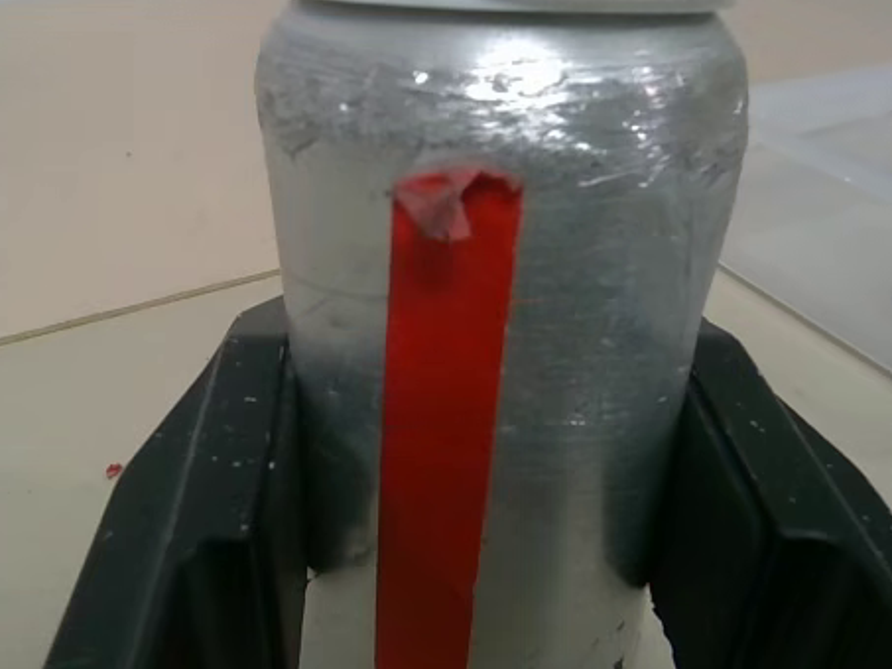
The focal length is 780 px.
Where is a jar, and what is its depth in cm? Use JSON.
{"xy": [495, 288], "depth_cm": 6.0}
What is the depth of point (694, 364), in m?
0.075
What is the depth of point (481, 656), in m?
0.074
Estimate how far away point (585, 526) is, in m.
0.070
